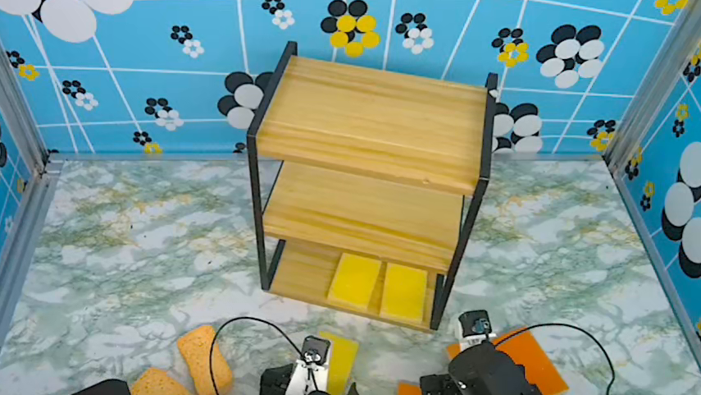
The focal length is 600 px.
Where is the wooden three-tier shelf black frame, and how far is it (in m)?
(348, 159), 0.755 m
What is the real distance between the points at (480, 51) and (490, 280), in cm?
40.9
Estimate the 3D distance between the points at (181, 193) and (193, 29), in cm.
31.0
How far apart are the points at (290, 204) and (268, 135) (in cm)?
18.0
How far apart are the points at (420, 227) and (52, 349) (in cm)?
61.4
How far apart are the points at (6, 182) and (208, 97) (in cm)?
42.3
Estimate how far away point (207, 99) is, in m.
1.17
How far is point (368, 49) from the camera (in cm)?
108.9
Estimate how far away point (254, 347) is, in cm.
97.0
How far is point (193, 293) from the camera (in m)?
1.03
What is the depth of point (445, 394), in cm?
75.3
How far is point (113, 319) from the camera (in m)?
1.00
